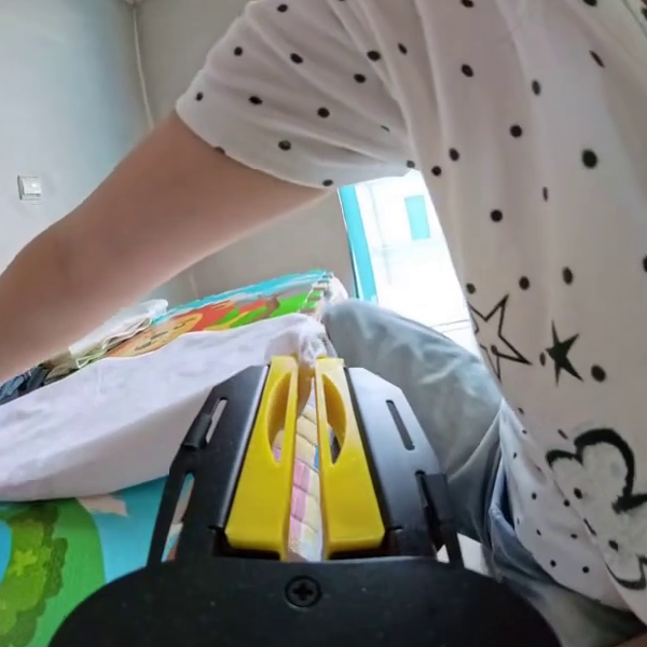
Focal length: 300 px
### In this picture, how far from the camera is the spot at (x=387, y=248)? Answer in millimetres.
I'd estimate 2106 mm.

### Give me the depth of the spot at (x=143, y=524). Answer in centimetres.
Estimated at 16.7 cm.

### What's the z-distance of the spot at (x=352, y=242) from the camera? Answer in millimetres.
It's 1986 mm away.

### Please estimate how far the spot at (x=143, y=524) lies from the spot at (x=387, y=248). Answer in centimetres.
Estimated: 213.6 cm.

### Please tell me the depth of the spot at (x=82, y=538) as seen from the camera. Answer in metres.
Close to 0.149 m.

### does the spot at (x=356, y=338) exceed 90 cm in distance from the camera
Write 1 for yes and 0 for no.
0

